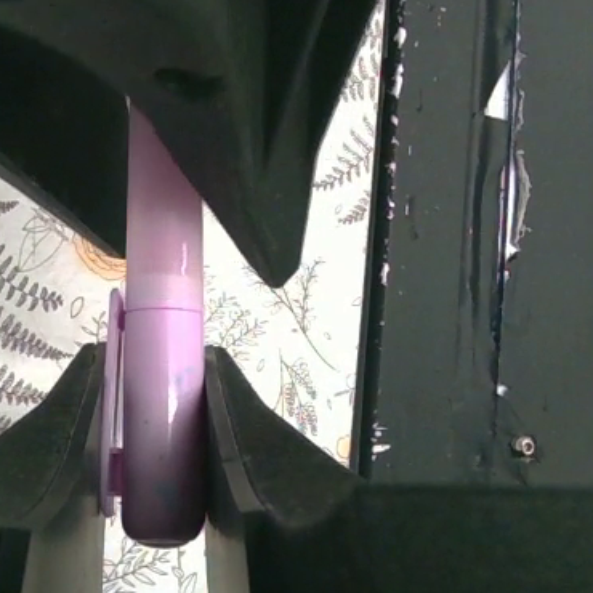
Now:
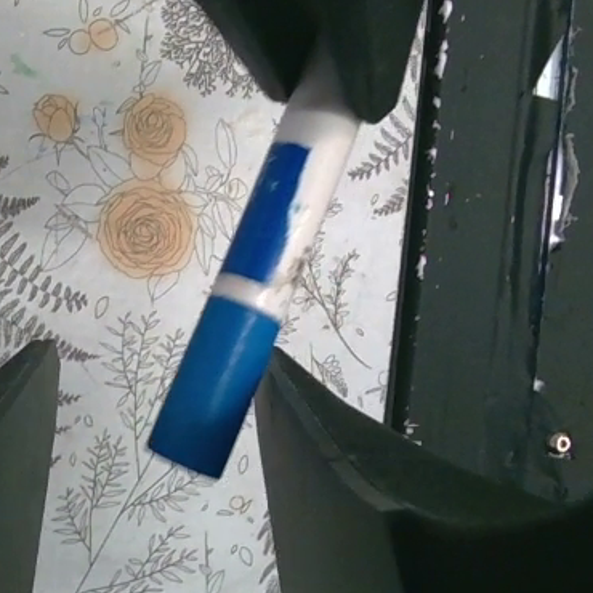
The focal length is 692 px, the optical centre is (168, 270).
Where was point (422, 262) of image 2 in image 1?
[385, 269]
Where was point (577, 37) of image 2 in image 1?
[523, 63]
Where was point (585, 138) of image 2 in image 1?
[535, 155]
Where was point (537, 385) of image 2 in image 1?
[501, 390]
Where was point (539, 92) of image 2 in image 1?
[490, 112]
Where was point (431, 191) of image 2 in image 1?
[392, 202]
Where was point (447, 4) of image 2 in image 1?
[402, 31]
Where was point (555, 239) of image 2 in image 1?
[511, 249]
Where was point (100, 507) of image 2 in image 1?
hidden
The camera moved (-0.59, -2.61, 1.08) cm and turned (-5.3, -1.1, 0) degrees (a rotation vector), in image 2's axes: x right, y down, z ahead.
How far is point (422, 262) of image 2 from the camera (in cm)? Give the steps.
Match in image 1: (385, 269)
Lens distortion: small
Corrected for the turn = (385, 269) rotated by (5.3, 1.1, 0) degrees = (401, 205)
Shift in y = 205 − 262 = -57 px
Pixels from centre = 205 − 270 = -65 px
Depth = (focal length × move down − pixels from centre × move ahead) ÷ shift = (692 × (-2.61) − (-65) × 1.08) ÷ (-57) = (-1806.12 − (-70.2)) ÷ (-57) = -1735.92 ÷ (-57) = 30.5 cm
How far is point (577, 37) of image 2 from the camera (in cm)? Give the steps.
Match in image 1: (523, 63)
Lens distortion: too large to triangulate
Depth ≈ 31.2 cm
